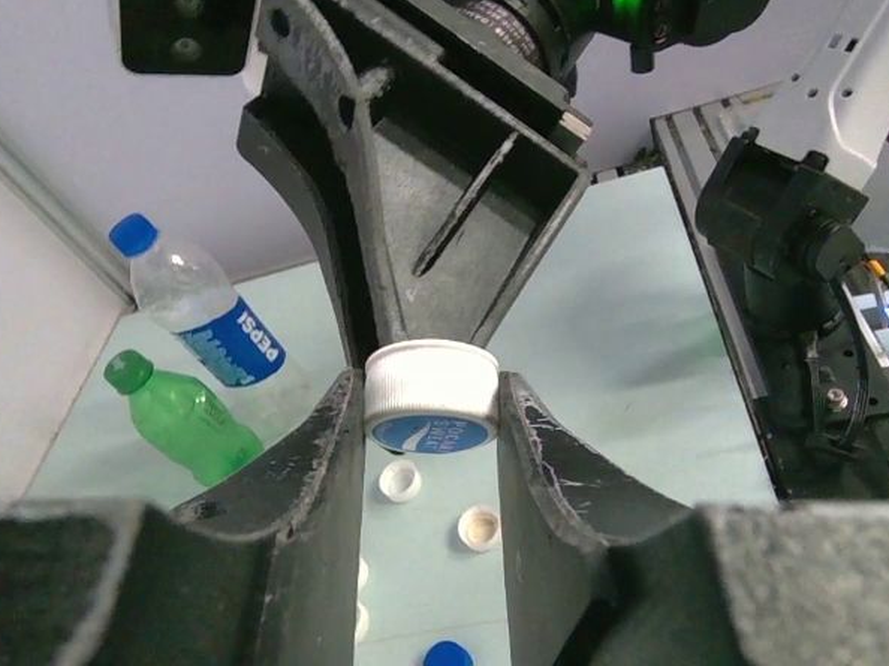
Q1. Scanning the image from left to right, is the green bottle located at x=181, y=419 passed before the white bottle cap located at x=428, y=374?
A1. yes

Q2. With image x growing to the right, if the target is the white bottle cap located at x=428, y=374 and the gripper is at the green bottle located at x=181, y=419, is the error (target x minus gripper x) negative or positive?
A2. positive

